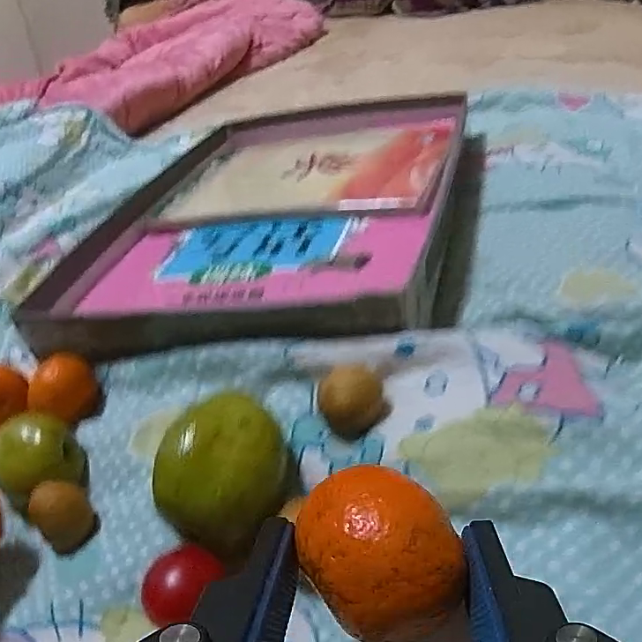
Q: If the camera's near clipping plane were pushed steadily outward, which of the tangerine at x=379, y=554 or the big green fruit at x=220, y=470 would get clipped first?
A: the tangerine
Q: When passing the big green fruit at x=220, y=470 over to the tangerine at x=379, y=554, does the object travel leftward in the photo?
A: no
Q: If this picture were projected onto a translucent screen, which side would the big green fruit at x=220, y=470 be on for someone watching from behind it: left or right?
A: right
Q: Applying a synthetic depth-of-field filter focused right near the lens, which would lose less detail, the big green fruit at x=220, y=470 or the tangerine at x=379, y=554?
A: the tangerine
